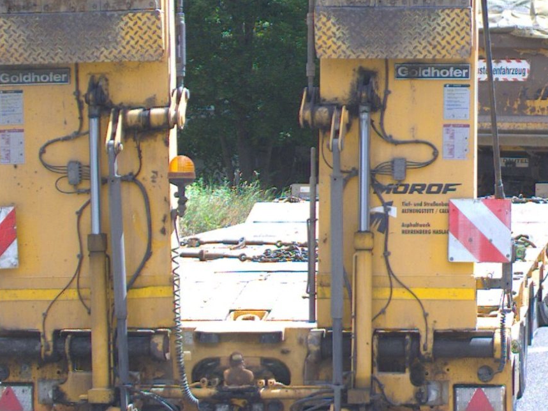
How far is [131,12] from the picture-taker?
9.75m

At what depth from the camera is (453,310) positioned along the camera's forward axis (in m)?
9.68

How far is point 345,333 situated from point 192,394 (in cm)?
78

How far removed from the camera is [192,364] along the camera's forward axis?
994 centimetres

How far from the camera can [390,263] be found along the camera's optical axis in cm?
971

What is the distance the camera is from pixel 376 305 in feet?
31.7

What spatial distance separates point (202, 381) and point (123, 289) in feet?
2.03

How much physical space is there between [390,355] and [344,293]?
352 mm

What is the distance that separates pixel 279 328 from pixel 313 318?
20 centimetres

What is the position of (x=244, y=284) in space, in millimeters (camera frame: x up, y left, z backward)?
(-404, 149, -11263)

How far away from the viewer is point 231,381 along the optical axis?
10.0 m

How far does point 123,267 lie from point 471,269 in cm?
156

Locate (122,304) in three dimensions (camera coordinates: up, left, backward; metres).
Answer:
(-0.45, 0.69, -10.00)

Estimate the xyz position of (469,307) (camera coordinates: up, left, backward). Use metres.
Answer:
(-0.45, -0.87, -9.75)

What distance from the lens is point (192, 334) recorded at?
32.9 feet

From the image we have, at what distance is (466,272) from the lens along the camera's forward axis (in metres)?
9.70

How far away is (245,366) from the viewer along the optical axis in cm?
1014
